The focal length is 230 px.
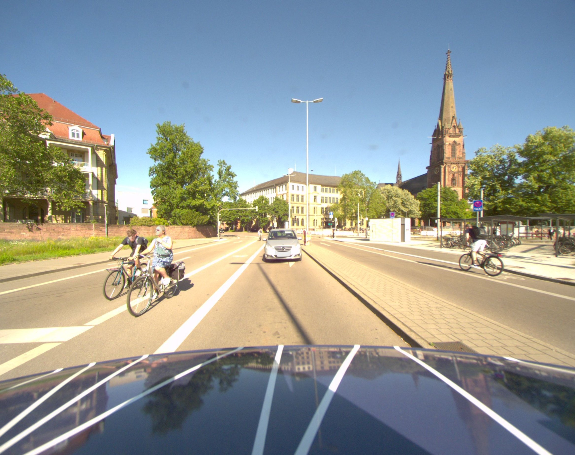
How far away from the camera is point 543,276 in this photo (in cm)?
785

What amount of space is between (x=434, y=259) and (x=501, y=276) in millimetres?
5646

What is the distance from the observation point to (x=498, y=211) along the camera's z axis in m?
52.9

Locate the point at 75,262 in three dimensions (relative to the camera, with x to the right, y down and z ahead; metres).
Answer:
(-11.10, 1.86, 11.43)

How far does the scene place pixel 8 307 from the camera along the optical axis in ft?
17.0

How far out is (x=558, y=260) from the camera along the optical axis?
42.4 ft

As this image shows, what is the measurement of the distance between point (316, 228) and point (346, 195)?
1505cm

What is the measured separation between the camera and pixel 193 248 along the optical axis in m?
21.8

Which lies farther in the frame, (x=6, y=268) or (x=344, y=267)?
(x=6, y=268)

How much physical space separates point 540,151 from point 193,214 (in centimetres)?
6296

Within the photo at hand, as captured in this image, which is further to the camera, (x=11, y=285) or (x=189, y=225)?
(x=189, y=225)

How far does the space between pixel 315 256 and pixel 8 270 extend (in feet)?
45.6

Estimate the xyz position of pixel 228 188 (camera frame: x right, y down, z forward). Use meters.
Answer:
(-11.41, -7.35, 43.08)

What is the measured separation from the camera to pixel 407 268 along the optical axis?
31.2ft

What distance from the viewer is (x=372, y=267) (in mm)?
9350

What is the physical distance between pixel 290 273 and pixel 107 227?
29.5m

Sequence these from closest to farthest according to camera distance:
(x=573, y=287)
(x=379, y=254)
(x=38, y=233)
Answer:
(x=573, y=287) < (x=379, y=254) < (x=38, y=233)

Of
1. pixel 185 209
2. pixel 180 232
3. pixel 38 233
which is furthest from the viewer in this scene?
pixel 185 209

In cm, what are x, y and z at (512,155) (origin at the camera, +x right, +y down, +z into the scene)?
(4860, -1557, 5060)

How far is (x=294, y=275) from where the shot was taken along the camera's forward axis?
815cm

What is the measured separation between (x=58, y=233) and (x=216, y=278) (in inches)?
1124

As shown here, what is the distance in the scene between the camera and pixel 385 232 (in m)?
27.1
